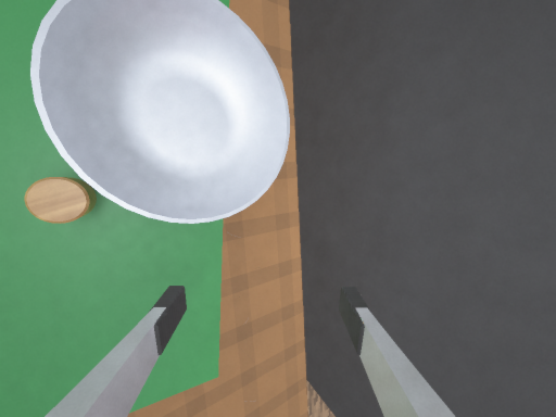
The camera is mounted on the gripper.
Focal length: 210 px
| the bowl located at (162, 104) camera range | 6.3 inches |
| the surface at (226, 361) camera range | 8.5 inches |
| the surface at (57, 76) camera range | 4.5 inches |
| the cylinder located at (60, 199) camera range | 4.9 inches |
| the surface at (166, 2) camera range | 5.4 inches |
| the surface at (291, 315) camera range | 10.0 inches |
